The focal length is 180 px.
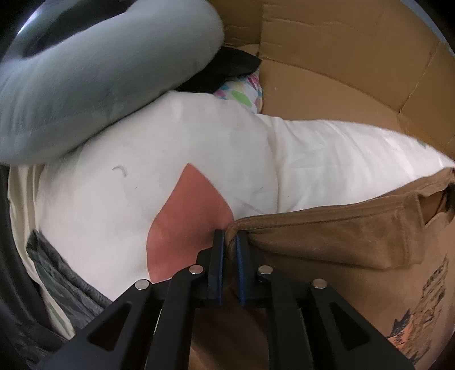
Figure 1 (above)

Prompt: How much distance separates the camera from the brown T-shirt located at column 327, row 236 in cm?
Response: I'd say 12.6cm.

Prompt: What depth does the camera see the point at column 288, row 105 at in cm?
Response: Roughly 18.5cm.

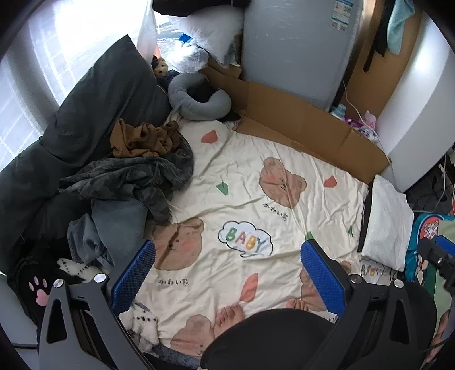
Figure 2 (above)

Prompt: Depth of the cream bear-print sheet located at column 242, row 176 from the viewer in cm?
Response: I'd estimate 66.2cm.

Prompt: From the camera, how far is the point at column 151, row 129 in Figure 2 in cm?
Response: Looks like 51.2cm.

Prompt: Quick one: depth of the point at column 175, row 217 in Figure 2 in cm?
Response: Around 57.9cm.

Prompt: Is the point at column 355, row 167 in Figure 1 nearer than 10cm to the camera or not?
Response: no

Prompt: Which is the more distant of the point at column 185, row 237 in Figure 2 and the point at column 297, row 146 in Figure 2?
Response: The point at column 297, row 146 in Figure 2, by depth.

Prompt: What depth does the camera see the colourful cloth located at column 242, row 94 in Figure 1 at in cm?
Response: Its depth is about 14.9cm.

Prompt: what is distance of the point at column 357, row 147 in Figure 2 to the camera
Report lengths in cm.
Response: The point at column 357, row 147 in Figure 2 sits about 57.3cm away.

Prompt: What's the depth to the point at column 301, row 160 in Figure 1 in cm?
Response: About 14.0cm.

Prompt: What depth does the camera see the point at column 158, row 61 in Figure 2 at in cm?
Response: The point at column 158, row 61 in Figure 2 sits about 57.8cm away.

